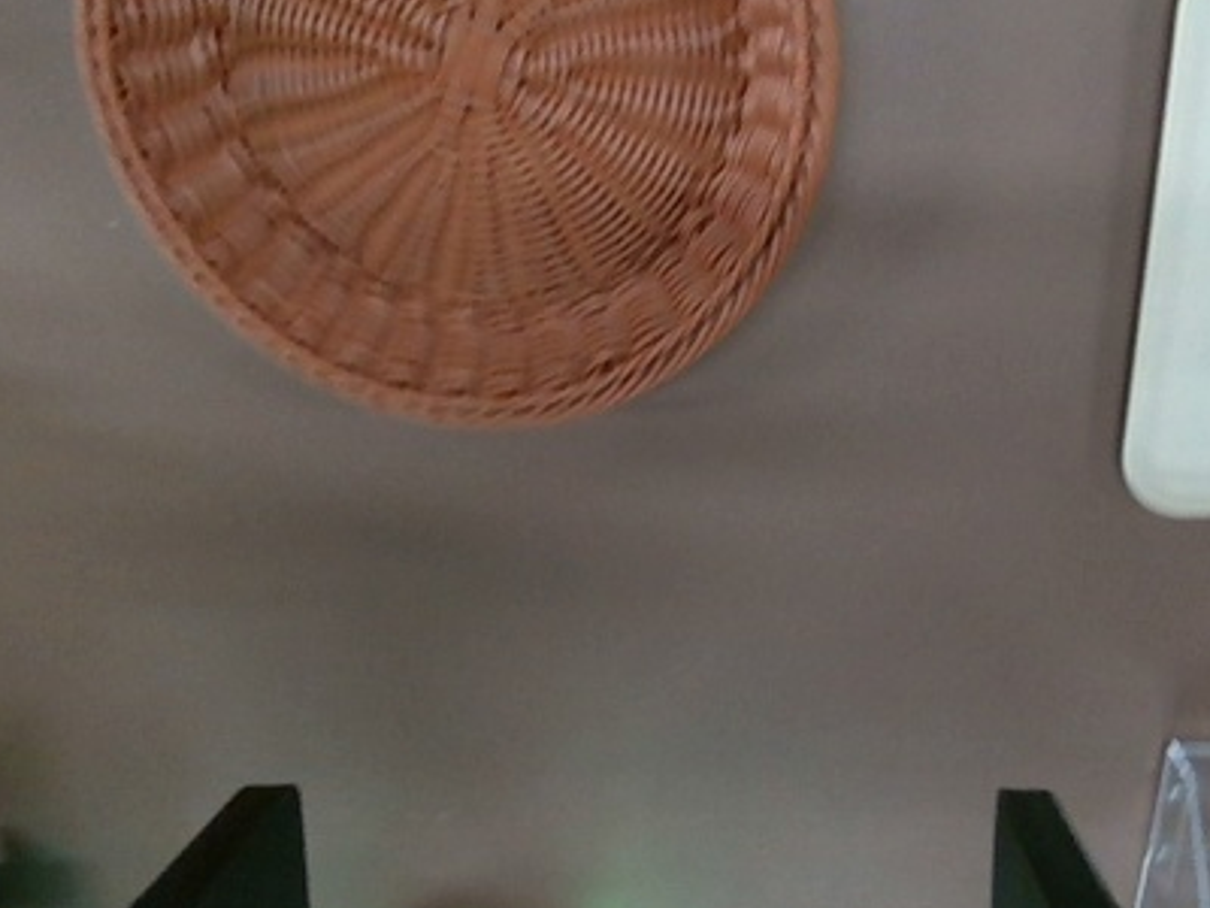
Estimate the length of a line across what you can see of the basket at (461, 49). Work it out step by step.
True span ≈ 28.8 cm
Edges: (83, 55), (836, 55)
Span in the image = 836 − 83 = 753 px
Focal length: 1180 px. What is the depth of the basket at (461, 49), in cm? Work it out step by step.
Distance = focal length × true span ÷ span in the image = 1180 × 28.8 ÷ 753 = 45.1 cm
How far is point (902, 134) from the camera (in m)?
0.510
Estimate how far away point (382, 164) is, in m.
0.506
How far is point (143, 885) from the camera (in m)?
0.682
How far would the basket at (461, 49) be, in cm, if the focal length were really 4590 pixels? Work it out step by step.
Distance = focal length × true span ÷ span in the image = 4590 × 28.8 ÷ 753 = 175.6 cm
